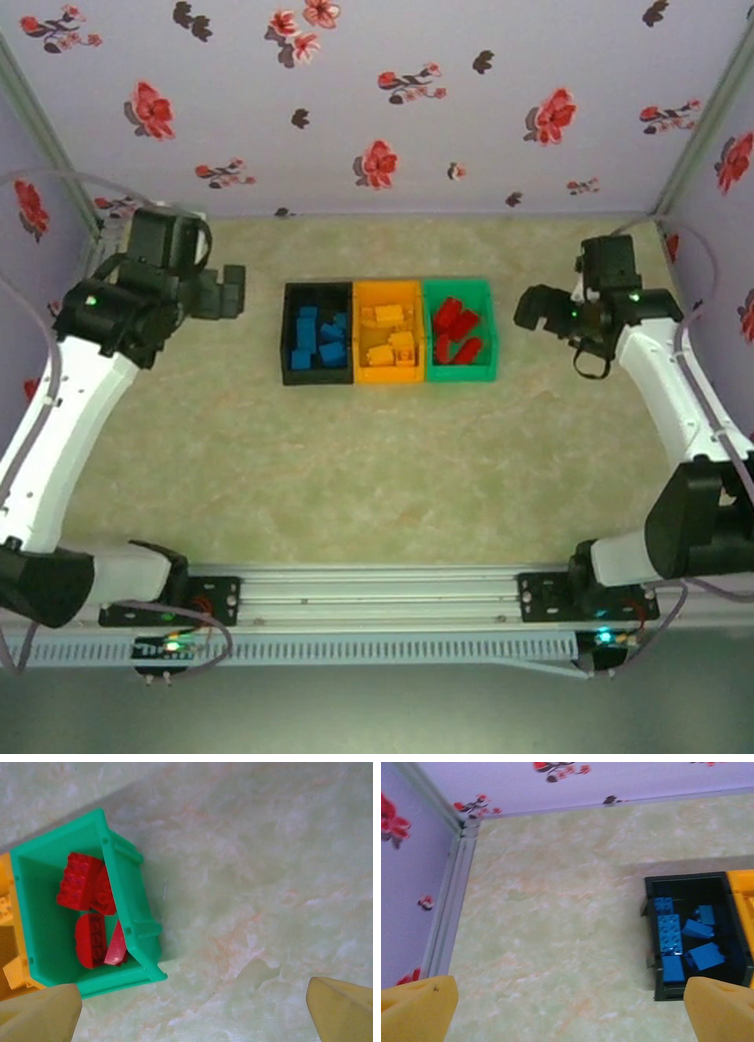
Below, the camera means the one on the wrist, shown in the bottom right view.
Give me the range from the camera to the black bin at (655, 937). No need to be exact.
0.33 meters
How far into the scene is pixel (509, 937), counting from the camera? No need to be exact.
0.44 meters
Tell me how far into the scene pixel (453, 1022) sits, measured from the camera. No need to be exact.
0.39 meters
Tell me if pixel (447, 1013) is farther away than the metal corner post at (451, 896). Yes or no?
no
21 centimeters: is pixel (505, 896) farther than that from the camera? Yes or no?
yes
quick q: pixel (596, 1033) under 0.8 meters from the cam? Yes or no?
yes
